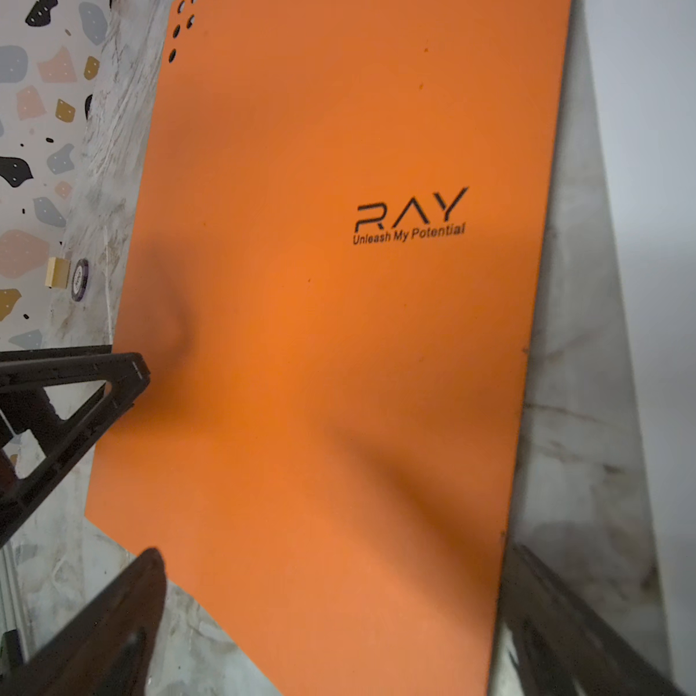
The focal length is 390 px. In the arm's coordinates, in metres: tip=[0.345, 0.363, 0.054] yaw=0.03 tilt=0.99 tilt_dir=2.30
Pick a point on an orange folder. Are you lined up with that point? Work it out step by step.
Orange folder: at (325, 315)
Going straight down, the gripper lands at: (398, 544)
Error right in the picture ≈ -0.025 m
Error up in the picture ≈ 0.070 m
Picture right, in the arm's axes = (cos(yaw), sin(yaw)) = (cos(0.03), sin(0.03)) = (1.000, 0.030)
Picture up, in the arm's axes = (-sin(yaw), cos(yaw)) = (-0.030, 1.000)
Move = error right × picture right + error up × picture up = -0.025 × (1.000, 0.030) + 0.070 × (-0.030, 1.000) = (-0.027, 0.069) m
Goal = tip + move = (0.345, 0.363) + (-0.027, 0.069) = (0.318, 0.432) m
Distance to move = √((-0.027)² + 0.069²) = 0.074 m
Lined up (within 0.02 m)? 0.074 ≥ 0.02, so no
